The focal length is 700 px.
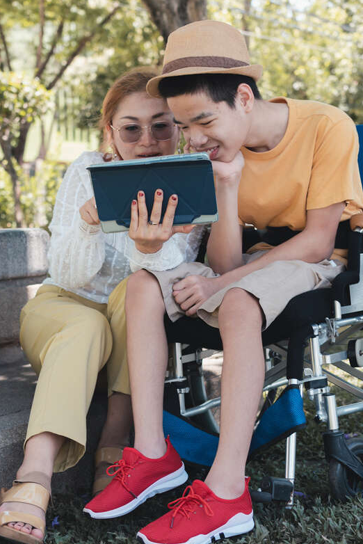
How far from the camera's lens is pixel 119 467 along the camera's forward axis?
2.25 metres

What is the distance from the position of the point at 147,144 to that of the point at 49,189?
27.6 ft

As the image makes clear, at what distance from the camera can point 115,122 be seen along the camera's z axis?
2.80 meters

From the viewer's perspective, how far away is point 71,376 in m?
2.31

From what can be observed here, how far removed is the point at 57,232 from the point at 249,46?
22595 millimetres

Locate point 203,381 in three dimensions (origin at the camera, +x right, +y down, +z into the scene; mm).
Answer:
(93, 467, 2984)

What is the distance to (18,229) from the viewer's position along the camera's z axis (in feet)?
12.8

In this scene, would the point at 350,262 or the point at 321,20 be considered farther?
the point at 321,20

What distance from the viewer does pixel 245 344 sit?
216 cm

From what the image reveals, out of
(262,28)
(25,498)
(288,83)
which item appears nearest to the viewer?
(25,498)

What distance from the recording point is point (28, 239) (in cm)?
390

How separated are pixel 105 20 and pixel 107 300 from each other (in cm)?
1403

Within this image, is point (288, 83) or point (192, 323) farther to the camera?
point (288, 83)

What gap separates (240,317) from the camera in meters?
2.19

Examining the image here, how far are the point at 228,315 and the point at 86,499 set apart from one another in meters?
0.94

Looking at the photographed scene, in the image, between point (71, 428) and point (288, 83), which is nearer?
point (71, 428)

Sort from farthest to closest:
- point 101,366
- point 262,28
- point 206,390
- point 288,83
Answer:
1. point 288,83
2. point 262,28
3. point 206,390
4. point 101,366

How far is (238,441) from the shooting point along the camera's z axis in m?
2.07

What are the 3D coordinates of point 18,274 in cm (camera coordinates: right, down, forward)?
(-89, 1, 385)

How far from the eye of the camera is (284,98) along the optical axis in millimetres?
2691

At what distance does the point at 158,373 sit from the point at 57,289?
2.45 feet

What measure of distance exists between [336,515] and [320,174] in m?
1.18

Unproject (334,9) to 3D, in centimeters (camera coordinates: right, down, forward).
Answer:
(596, -1024, 2761)
